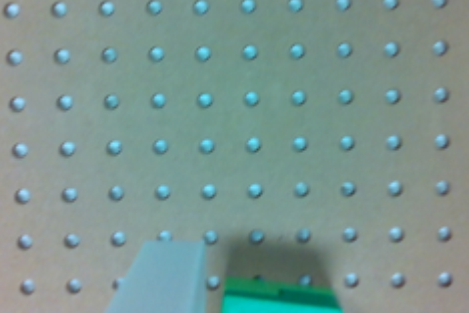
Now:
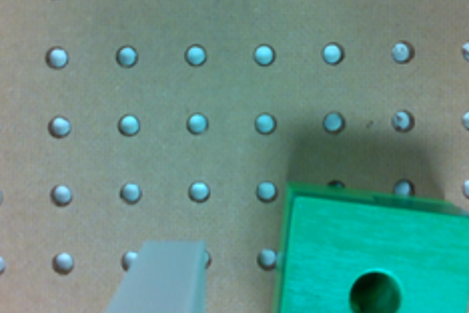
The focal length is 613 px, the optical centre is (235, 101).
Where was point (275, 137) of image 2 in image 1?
[217, 246]
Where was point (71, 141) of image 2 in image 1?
[80, 250]
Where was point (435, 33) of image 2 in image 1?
[324, 177]
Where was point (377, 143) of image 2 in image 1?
[286, 250]
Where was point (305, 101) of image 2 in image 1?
[238, 222]
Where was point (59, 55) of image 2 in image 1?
[72, 192]
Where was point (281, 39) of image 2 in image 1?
[221, 181]
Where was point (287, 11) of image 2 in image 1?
[225, 162]
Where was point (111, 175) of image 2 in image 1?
[107, 273]
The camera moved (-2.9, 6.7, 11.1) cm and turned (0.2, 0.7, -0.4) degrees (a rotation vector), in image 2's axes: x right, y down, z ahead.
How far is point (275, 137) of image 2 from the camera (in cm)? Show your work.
In image 1: (217, 246)
Lens distortion: small
With the camera's turn undone = (217, 246) rotated by (-0.2, -0.7, 0.4) degrees = (208, 248)
Disparity in y = 248 - 137 = 111 px
Pixels from centre = 248 - 101 = 147 px
Depth = (focal length · move down - pixels from centre · move ahead) / disparity = (613 · 6.7 - 147 · 11.1) / 111 = (4107.1 - 1631.7) / 111 = 2475.4 / 111 = 22.3 cm
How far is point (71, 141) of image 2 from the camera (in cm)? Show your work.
In image 1: (80, 250)
Lens distortion: small
With the camera's turn undone = (80, 250) rotated by (-0.2, -0.7, 0.4) degrees = (71, 252)
Disparity in y = 252 - 141 = 111 px
Pixels from centre = 252 - 101 = 151 px
Depth = (focal length · move down - pixels from centre · move ahead) / disparity = (613 · 6.7 - 151 · 11.1) / 111 = (4107.1 - 1676.1) / 111 = 2431 / 111 = 21.9 cm
